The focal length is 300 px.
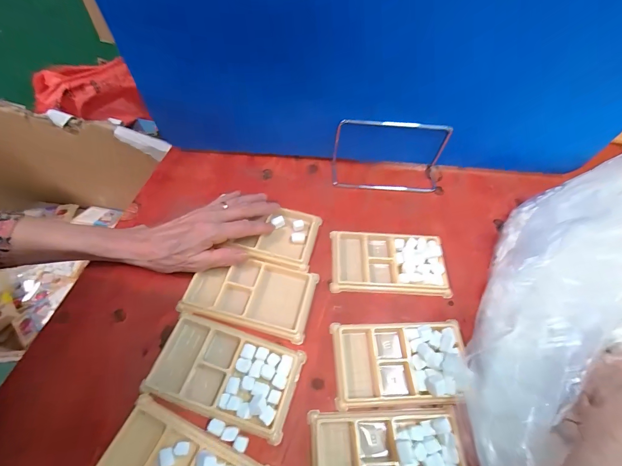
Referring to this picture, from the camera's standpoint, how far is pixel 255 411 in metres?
0.268

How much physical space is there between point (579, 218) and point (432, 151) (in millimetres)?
187

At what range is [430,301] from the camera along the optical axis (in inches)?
13.69

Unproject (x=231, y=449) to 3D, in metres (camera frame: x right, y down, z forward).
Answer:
(-0.068, 0.185, 0.256)

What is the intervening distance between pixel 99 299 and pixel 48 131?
564 mm

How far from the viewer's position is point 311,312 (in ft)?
1.088

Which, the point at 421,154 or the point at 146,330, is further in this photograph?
the point at 421,154

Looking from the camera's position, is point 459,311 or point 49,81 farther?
point 49,81

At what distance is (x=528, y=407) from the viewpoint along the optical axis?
0.262 metres

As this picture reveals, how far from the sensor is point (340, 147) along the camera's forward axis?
43.1 cm

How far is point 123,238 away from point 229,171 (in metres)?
0.163

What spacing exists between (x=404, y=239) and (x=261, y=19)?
275 millimetres

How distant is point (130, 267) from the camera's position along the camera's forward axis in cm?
34.4

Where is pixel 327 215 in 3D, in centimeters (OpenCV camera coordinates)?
(2.2, -2.4, 39.8)

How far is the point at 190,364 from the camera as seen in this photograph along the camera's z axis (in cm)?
28.8

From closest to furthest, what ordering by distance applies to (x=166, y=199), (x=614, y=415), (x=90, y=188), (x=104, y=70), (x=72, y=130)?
(x=614, y=415) → (x=166, y=199) → (x=72, y=130) → (x=90, y=188) → (x=104, y=70)

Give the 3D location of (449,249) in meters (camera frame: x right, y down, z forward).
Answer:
(0.177, 0.022, 0.385)

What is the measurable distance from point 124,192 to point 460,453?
33.87 inches

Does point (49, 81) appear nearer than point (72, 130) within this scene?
No

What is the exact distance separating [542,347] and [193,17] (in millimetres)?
404

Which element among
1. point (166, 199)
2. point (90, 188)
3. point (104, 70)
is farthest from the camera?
point (104, 70)

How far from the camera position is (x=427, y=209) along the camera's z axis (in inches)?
16.26

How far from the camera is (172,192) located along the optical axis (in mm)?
406
